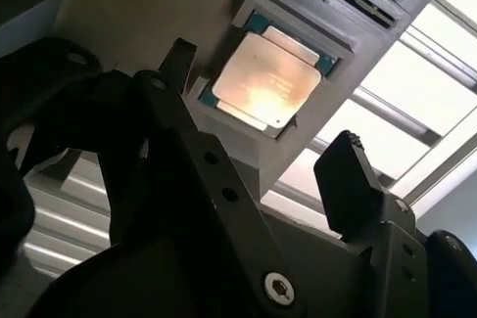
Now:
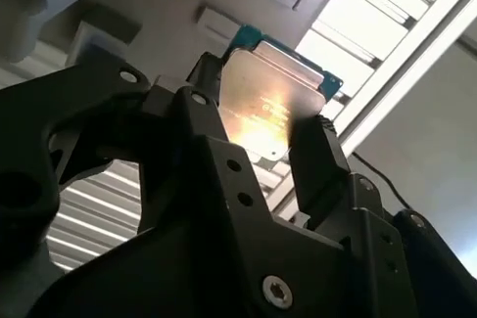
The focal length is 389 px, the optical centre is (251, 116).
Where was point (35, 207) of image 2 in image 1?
on the gripper
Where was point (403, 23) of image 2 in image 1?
[474, 88]
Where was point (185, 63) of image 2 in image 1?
hidden
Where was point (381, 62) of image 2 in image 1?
[441, 137]
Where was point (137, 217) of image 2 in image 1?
hidden
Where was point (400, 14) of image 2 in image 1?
[471, 75]
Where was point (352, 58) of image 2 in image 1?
[399, 130]
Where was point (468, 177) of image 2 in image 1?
out of view
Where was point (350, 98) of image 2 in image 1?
[394, 180]
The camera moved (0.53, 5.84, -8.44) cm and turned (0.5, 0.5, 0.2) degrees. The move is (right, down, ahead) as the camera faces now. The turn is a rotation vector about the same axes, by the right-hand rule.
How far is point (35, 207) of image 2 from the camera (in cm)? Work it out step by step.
In image 1: it moves with the camera, so can't triangulate
Estimated depth ≈ 6.1 cm
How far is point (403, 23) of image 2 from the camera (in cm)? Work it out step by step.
In image 1: (474, 88)
Lens distortion: small
Corrected for the turn = (474, 88) rotated by (-0.5, -0.5, -0.2) degrees = (469, 91)
Parallax in y = 91 - 23 = 68 px
Pixels from centre = 91 - 116 = -25 px
Depth = (focal length × move down - pixels from centre × move ahead) / parallax = (389 × 5.84 - (-25) × (-8.44)) / 68 = (2271.76 - 211) / 68 = 2060.76 / 68 = 30.3 cm
